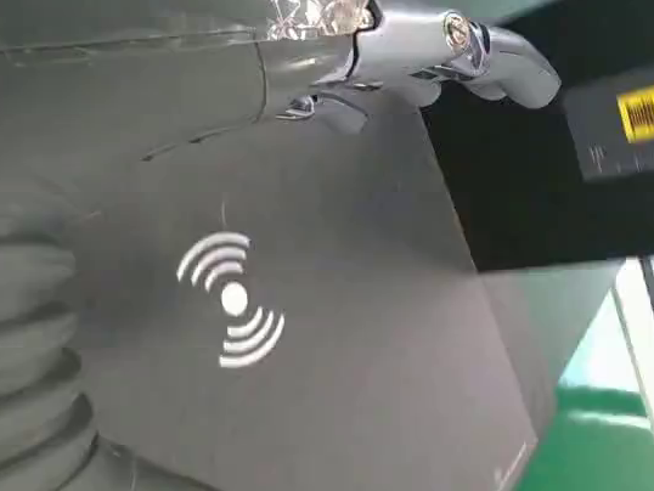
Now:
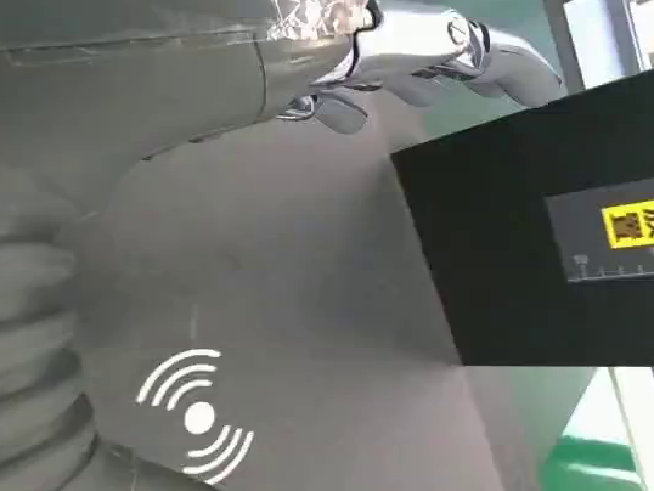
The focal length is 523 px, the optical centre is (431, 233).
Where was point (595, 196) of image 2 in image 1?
[610, 85]
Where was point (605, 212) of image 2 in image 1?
[621, 100]
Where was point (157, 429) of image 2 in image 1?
[196, 305]
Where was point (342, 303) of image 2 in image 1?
[362, 204]
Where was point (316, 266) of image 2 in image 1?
[337, 166]
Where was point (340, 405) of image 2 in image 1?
[366, 301]
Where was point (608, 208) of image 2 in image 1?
[623, 96]
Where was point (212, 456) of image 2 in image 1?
[249, 335]
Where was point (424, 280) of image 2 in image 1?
[440, 190]
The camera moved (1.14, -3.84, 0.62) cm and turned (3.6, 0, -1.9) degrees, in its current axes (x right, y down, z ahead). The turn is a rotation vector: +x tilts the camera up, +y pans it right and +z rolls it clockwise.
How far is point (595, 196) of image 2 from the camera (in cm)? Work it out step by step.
Match in image 1: (610, 85)
Lens distortion: small
Without the rotation = (610, 85) rotated by (-3.6, 0, 1.9) degrees = (611, 126)
Shift in y = 126 - 196 = -70 px
Pixels from centre = 126 - 233 = -107 px
Depth = (focal length * move down - pixels from centre * move ahead) / shift = (523 * (-3.84) - (-107) * 0.62) / (-70) = (-2008.32 - (-66.34)) / (-70) = -1941.98 / (-70) = 27.7 cm
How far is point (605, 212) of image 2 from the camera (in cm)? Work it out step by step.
Match in image 1: (621, 100)
Lens distortion: small
Without the rotation = (621, 100) rotated by (-3.6, 0, 1.9) degrees = (622, 141)
Shift in y = 141 - 212 = -71 px
Pixels from centre = 141 - 233 = -92 px
Depth = (focal length * move down - pixels from centre * move ahead) / shift = (523 * (-3.84) - (-92) * 0.62) / (-71) = (-2008.32 - (-57.04)) / (-71) = -1951.28 / (-71) = 27.5 cm
